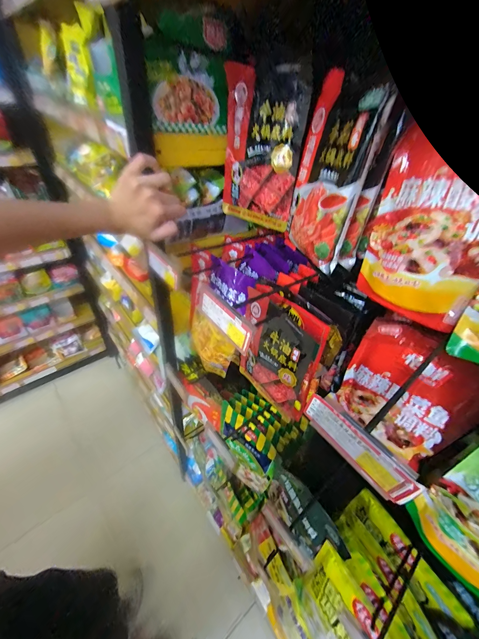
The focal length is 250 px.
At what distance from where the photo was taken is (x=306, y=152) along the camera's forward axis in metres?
0.382

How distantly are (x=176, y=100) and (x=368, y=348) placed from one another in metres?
0.510

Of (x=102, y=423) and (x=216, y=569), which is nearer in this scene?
(x=216, y=569)

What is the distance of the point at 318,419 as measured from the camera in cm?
23.8

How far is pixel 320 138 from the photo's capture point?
360 millimetres

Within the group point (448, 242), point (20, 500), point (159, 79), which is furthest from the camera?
point (20, 500)

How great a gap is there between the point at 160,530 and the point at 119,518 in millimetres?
226

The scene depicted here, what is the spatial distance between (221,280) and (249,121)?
27.1 centimetres

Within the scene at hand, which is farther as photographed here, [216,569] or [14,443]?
[14,443]

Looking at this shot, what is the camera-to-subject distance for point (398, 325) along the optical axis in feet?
1.268

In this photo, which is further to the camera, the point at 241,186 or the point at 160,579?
the point at 160,579

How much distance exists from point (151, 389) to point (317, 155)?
1173 millimetres

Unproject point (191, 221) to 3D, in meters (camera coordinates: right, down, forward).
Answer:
(-0.099, -0.200, 0.519)

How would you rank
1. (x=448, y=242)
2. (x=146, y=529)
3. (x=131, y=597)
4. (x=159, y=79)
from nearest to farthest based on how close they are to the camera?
(x=448, y=242) < (x=159, y=79) < (x=131, y=597) < (x=146, y=529)

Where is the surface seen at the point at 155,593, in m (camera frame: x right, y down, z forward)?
(-0.347, 1.138, 1.055)

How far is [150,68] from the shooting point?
35.8cm

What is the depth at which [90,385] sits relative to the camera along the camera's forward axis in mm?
1783

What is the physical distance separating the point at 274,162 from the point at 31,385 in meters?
1.994

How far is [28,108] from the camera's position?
0.906 metres

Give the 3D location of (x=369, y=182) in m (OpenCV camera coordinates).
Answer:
(0.166, -0.176, 0.326)

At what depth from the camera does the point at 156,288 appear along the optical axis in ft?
1.813

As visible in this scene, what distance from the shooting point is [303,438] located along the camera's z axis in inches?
25.56

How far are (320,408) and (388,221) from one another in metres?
0.284
